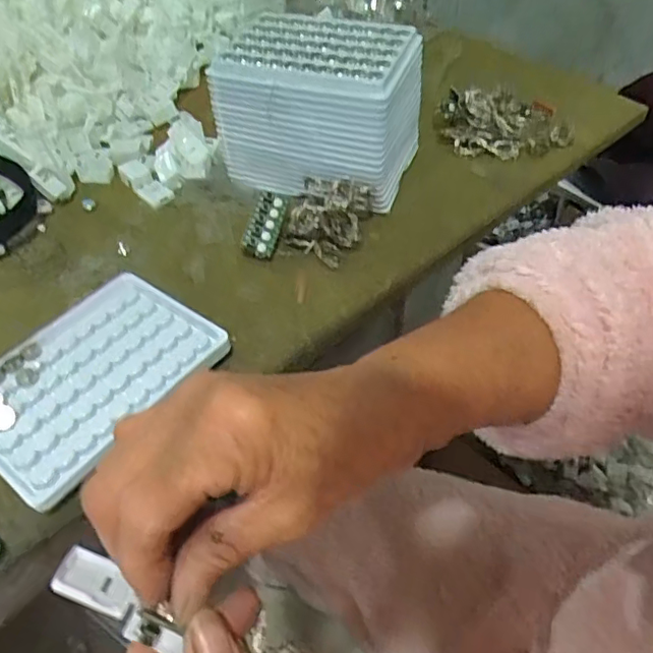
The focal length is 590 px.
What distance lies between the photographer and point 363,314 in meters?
0.376

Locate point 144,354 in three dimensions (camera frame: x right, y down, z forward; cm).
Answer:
(-10.4, 1.6, 33.6)

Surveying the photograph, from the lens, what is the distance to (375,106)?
374mm

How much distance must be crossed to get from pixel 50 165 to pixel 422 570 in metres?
0.421

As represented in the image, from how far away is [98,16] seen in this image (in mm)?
561

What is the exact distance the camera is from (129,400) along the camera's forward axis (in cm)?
31.5

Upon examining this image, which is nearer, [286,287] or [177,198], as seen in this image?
[286,287]

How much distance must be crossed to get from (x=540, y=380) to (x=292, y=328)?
0.512 feet

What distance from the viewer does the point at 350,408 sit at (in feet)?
0.698

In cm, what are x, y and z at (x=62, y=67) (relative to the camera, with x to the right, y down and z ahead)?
(-23.2, -22.7, 51.8)

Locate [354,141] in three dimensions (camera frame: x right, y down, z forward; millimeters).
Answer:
(19, -127, 404)

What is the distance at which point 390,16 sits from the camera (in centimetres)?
60.5

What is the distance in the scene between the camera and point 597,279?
0.920 feet

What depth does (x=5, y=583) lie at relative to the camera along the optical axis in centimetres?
27.3

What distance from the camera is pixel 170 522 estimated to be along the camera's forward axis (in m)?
0.191

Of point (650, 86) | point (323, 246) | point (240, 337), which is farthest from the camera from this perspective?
point (650, 86)

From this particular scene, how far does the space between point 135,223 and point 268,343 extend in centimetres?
16.1

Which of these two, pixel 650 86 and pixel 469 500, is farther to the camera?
pixel 650 86

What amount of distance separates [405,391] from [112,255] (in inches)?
10.63

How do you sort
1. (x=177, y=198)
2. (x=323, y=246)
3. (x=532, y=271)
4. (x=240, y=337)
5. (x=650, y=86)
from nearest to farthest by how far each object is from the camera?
(x=532, y=271) < (x=240, y=337) < (x=323, y=246) < (x=177, y=198) < (x=650, y=86)

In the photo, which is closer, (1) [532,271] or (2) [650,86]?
(1) [532,271]

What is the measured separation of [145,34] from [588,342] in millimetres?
528

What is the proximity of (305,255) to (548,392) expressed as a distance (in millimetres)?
190
